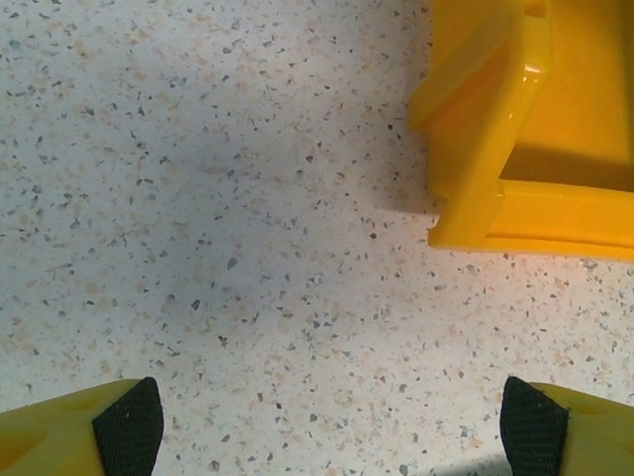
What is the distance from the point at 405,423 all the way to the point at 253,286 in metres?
0.075

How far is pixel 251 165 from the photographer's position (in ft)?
0.582

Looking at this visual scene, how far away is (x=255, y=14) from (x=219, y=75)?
1.20 inches

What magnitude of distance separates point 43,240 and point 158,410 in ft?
0.307

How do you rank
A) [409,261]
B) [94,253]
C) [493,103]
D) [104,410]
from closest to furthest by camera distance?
[104,410]
[493,103]
[94,253]
[409,261]

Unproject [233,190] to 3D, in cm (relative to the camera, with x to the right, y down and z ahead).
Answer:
(-3.1, -1.7, 17.5)

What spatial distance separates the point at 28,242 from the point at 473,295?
0.529 feet

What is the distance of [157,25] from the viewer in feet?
0.585

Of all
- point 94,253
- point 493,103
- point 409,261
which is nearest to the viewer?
point 493,103

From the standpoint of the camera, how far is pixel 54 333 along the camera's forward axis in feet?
0.509

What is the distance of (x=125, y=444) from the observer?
0.263ft

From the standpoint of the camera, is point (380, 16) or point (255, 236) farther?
point (380, 16)

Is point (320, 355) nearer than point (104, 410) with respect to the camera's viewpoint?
No

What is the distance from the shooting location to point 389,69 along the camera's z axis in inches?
7.70

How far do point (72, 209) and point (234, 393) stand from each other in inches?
3.27

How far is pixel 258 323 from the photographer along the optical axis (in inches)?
6.66

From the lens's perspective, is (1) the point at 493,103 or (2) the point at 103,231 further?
(2) the point at 103,231

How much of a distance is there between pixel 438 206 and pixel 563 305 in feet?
0.222

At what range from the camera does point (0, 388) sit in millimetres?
150

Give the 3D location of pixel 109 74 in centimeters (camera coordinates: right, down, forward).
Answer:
(-7.5, -5.9, 17.2)

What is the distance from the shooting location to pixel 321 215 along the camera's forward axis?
18.0 centimetres

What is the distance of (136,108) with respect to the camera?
0.564ft

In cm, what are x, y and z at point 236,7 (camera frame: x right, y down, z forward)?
(-3.2, -9.1, 18.6)
